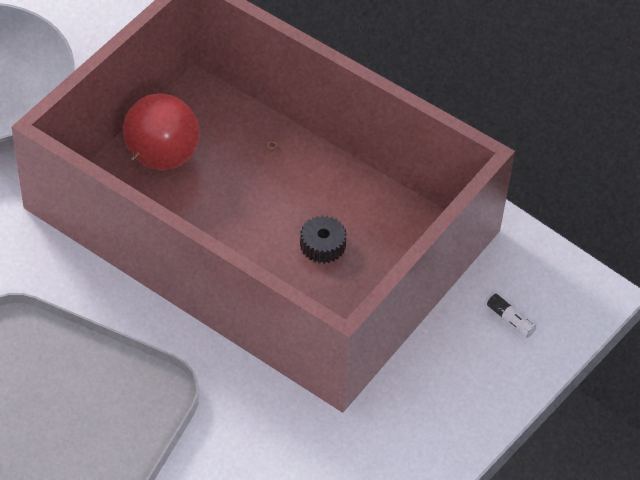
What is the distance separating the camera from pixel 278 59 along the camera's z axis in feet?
5.85

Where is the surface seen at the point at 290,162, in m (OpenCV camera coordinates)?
(-0.029, -0.077, 1.805)

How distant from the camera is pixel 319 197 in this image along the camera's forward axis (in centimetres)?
178.0

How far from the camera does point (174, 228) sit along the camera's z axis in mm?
1603

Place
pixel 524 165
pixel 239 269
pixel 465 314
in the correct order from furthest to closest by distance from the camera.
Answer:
pixel 524 165 → pixel 465 314 → pixel 239 269

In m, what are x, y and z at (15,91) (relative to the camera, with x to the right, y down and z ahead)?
(-0.308, -0.150, 1.847)

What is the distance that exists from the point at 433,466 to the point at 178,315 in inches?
10.96

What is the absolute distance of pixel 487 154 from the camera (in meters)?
1.68

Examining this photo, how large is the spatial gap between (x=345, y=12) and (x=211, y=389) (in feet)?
2.78

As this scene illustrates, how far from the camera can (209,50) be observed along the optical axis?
1.85 m

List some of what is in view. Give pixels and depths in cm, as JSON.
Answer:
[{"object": "battery", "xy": [511, 315], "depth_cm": 169.0}]

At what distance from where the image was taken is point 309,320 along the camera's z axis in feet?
5.13

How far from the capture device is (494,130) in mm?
2302

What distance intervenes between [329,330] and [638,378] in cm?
96.7

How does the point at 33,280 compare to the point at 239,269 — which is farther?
the point at 33,280

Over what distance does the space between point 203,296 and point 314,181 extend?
7.97 inches

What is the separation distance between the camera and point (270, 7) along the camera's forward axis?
2.48 m

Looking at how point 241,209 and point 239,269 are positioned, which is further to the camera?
point 241,209
